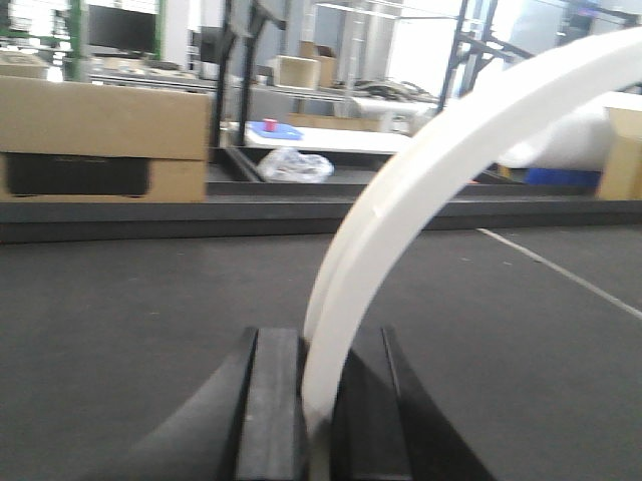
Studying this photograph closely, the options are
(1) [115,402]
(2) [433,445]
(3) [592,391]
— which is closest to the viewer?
(2) [433,445]

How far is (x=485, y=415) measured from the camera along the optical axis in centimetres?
62.5

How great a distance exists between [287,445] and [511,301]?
0.946 meters

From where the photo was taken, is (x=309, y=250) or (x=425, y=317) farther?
(x=309, y=250)

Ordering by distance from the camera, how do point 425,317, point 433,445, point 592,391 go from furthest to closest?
point 425,317
point 592,391
point 433,445

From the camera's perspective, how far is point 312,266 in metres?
0.952

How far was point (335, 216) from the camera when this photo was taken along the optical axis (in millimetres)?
1059

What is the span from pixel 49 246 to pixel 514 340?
81.1cm

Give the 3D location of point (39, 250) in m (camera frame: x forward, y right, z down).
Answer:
(0.874, -0.471, 0.055)

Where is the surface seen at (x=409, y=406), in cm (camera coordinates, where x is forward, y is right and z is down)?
(8.6, 1.7, 3.2)

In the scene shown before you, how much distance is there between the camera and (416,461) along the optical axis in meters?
0.073

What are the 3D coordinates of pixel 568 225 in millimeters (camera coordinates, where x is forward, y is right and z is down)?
(1432, 742, 21)

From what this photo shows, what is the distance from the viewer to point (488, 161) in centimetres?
8.6

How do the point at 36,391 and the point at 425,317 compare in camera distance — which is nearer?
the point at 36,391

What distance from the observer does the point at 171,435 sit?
7.5cm

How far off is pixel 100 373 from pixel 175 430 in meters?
0.596

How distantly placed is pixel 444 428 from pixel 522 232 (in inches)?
52.96

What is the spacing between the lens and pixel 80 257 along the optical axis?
870 mm

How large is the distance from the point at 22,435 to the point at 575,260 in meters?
1.151

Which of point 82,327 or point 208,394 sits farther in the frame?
point 82,327

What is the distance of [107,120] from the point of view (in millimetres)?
837

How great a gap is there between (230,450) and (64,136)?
85.4 cm

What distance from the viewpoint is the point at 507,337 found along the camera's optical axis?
2.656 ft
